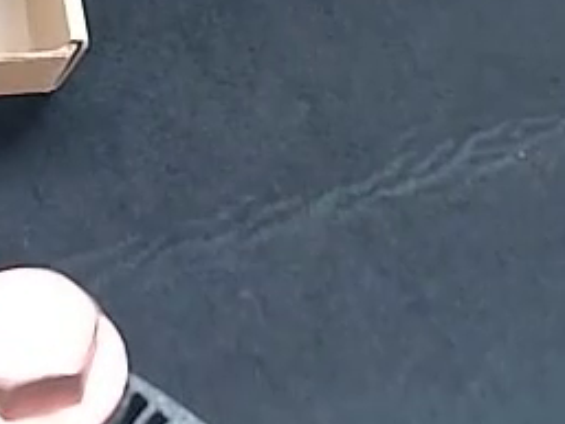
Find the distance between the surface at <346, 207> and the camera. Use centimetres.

36.7 centimetres

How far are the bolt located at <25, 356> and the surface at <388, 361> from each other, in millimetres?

260 millimetres

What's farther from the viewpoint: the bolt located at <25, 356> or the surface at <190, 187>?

the surface at <190, 187>

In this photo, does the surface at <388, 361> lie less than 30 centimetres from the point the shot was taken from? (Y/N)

N

